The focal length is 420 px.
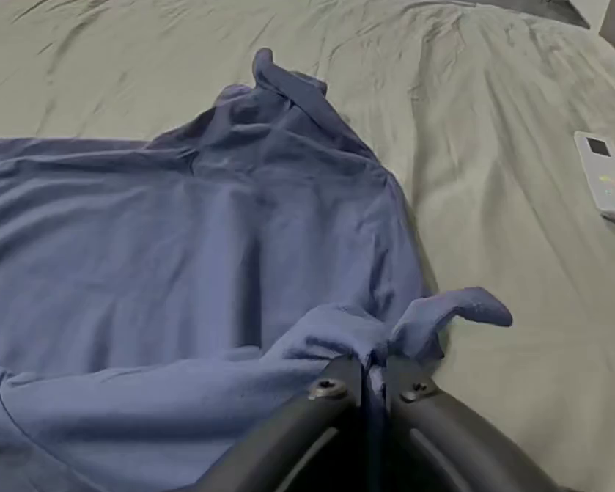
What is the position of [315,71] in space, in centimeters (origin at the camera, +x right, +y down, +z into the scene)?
(0.6, -22.2, 50.1)

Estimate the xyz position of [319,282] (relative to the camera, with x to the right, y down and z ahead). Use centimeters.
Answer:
(0.8, 2.7, 30.3)

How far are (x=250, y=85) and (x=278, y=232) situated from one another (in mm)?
234

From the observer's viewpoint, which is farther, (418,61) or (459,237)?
(418,61)

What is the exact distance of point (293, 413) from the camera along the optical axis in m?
0.09

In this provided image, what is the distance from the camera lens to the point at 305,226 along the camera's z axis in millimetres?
337

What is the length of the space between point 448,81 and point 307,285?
37.0 centimetres

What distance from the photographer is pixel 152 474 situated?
0.19m

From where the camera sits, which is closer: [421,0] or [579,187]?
[579,187]

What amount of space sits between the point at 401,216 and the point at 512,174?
150 millimetres

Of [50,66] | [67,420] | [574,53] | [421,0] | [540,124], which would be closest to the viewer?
[67,420]

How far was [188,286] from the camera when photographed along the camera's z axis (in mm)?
300

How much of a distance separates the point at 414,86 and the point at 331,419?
0.48 metres

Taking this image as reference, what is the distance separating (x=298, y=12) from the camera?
0.64m

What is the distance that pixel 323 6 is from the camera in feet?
2.19

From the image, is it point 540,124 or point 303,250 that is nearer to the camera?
point 303,250

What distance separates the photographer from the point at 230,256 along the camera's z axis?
0.31 m

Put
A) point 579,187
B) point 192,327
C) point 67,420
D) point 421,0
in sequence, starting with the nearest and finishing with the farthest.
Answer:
point 67,420, point 192,327, point 579,187, point 421,0

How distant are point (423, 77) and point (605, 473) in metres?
0.49

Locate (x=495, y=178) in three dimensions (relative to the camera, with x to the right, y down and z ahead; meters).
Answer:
(0.186, -0.064, 0.380)

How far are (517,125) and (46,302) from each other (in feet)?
1.70

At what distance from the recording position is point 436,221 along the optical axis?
34.5 cm

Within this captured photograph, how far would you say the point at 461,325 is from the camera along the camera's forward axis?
0.28m
